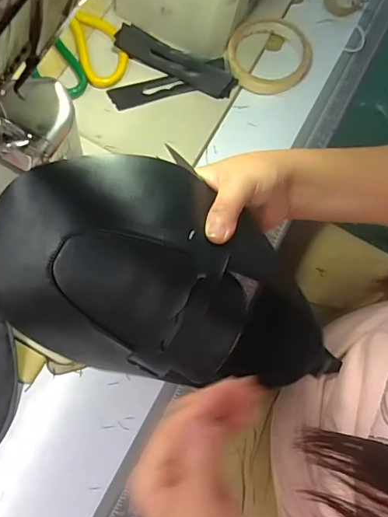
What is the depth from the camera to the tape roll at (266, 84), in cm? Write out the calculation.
Edge pixels: (226, 57), (312, 57)
Real span across the view: about 9.6 cm
Apparent span = 312 - 226 = 86 px
Focal length: about 440 px
Distance from the camera = focal length * real span / apparent span = 440 * 9.6 / 86 = 49.1 cm
